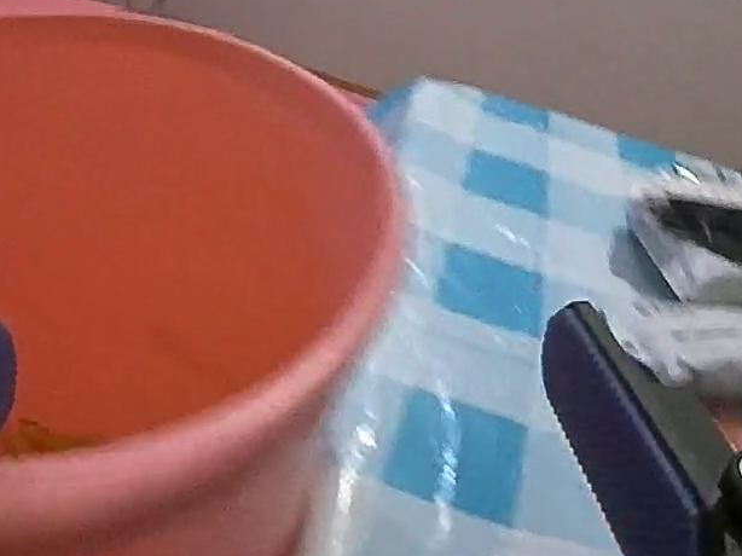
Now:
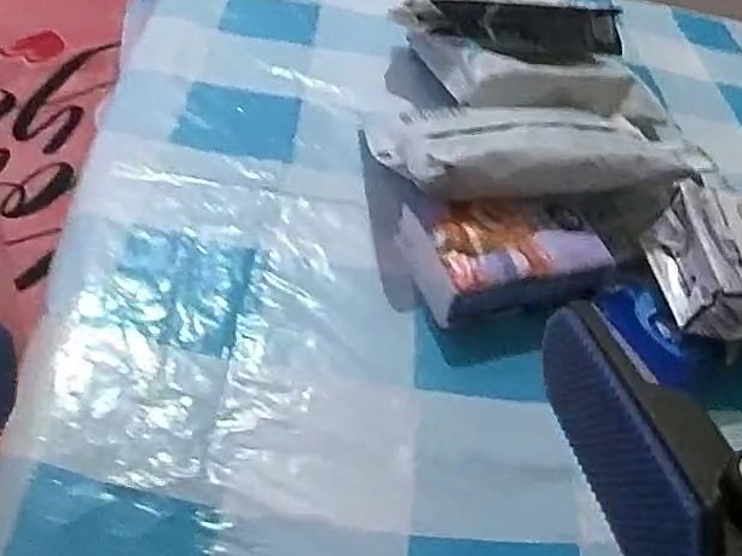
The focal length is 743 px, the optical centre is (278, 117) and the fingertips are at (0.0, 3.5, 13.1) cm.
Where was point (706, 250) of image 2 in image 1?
out of view
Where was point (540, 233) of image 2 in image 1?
out of view
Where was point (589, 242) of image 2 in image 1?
out of view
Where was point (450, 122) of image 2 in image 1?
[682, 321]
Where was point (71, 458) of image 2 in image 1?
out of view
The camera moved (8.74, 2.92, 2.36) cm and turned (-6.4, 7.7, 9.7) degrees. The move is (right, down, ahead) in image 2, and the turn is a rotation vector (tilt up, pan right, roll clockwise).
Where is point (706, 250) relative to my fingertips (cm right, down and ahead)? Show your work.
In image 1: out of view, so can't triangulate
Estimated depth ≈ 24.1 cm
Right of the camera ≈ 16.0 cm
Down from the camera ≈ 5.0 cm
Offset = (right, down, depth) - fingertips = (16.0, 5.0, 24.1) - (0.0, 3.5, 13.1) = (16.0, 1.5, 11.0) cm
Between the fingers? no
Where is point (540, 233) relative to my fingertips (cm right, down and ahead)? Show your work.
In image 1: out of view, so can't triangulate
Estimated depth ≈ 27.5 cm
Right of the camera ≈ 10.2 cm
Down from the camera ≈ 4.5 cm
Offset = (right, down, depth) - fingertips = (10.2, 4.5, 27.5) - (0.0, 3.5, 13.1) = (10.2, 1.0, 14.4) cm
Between the fingers? no
